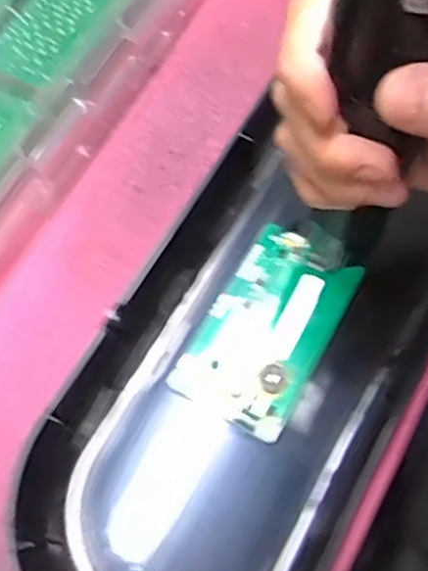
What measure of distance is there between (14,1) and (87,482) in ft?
0.981

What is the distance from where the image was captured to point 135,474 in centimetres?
32.4

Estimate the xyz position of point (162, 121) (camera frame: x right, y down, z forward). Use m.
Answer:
(-0.032, -0.103, 0.406)

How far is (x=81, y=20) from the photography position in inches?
16.05

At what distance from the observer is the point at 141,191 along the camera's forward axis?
1.287ft

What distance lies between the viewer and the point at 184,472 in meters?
0.329

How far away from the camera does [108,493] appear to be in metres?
0.318

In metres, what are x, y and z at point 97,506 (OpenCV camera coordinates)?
(-0.054, 0.103, 0.314)

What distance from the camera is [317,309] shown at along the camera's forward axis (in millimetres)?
350

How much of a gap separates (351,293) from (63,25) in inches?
9.55

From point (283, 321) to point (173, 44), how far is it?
0.204 m

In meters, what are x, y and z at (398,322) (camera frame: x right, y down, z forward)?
(0.127, 0.025, 0.441)

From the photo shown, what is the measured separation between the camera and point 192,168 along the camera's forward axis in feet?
1.281

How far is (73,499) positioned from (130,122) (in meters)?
0.222

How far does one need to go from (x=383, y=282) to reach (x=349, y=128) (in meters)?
0.237

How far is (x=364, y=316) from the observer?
1.445 feet

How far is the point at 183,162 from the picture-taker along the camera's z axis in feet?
1.298
